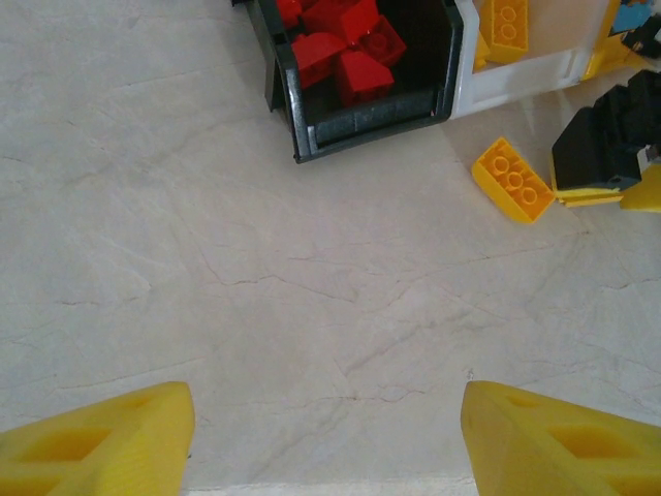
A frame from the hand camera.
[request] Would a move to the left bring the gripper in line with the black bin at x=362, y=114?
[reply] no
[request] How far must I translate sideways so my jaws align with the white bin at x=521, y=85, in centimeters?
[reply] 14.8 cm right
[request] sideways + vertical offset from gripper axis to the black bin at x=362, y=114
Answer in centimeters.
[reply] 2.5 cm right; 3.5 cm up
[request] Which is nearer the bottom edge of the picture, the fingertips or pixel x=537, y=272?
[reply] the fingertips
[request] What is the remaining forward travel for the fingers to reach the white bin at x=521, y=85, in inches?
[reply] 10.2 in
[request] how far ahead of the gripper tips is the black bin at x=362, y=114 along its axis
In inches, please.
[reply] 8.4 in
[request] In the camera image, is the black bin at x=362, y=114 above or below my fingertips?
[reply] above
